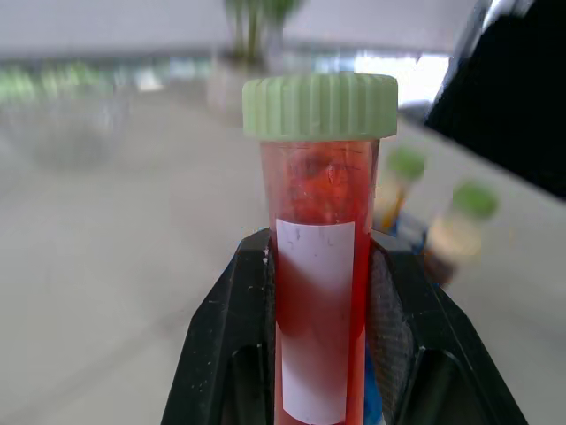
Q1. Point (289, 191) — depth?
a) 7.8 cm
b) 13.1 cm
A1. a) 7.8 cm

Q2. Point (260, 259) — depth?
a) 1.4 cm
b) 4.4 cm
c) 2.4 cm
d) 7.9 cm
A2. d) 7.9 cm

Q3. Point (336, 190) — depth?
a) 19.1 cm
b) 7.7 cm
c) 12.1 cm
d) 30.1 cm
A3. b) 7.7 cm

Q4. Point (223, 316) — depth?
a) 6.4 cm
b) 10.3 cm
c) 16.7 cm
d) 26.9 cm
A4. a) 6.4 cm

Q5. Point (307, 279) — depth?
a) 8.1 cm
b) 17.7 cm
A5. a) 8.1 cm

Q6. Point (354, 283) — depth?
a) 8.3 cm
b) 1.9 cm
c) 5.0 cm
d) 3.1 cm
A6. a) 8.3 cm

